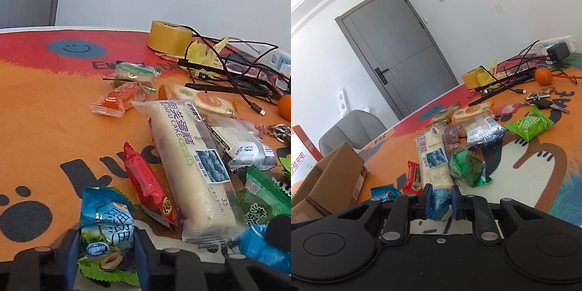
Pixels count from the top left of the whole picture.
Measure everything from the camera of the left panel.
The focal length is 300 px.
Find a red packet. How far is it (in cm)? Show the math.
Position in the image: (149, 187)
Endpoints: (137, 193), (158, 180)
Apparent size = √((158 - 137)² + (193 - 180)²) = 25 px
Real size ≈ 1.8 cm
Distance = focal length · real size / apparent size = 300 · 1.8 / 25 = 21.6 cm
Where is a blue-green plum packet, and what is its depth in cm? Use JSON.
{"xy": [107, 234], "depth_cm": 13.7}
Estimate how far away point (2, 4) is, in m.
1.63
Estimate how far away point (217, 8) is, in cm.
82.1
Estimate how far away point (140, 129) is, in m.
0.30
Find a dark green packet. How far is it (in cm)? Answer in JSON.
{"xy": [267, 198], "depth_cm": 19.4}
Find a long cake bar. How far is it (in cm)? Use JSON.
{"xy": [189, 169], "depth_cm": 20.5}
